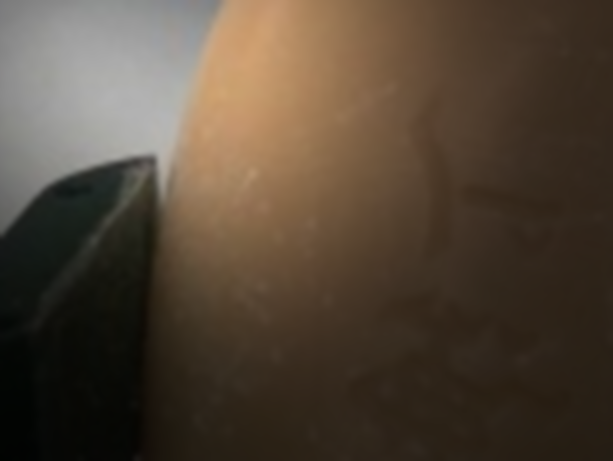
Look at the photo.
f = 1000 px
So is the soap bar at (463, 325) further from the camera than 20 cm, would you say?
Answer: No.
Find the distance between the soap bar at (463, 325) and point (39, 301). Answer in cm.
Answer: 3.2 cm.
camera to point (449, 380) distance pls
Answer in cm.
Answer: 7.5 cm.
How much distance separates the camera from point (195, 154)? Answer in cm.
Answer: 9.1 cm.
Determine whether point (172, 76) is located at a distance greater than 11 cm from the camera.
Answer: Yes.
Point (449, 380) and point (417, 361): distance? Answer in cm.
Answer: 0.3 cm.
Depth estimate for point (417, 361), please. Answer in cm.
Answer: 7.5 cm.
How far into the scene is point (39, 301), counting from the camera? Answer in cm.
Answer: 7.7 cm.
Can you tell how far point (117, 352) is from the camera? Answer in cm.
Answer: 9.0 cm.
